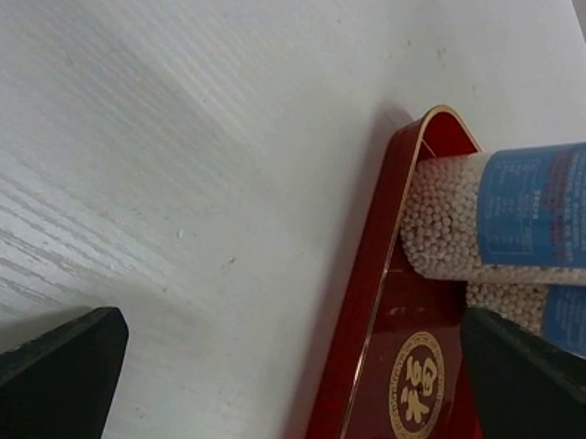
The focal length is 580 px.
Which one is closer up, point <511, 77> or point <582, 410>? Point <582, 410>.
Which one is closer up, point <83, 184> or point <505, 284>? Point <83, 184>.
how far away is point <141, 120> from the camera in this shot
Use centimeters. 16.6 centimeters.
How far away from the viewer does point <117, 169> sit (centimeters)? 15.9 centimeters.
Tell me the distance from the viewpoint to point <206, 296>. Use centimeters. 18.1 centimeters.
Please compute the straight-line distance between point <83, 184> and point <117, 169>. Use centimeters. 1.1 centimeters.
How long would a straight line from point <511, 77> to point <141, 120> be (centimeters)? 29.8 centimeters.
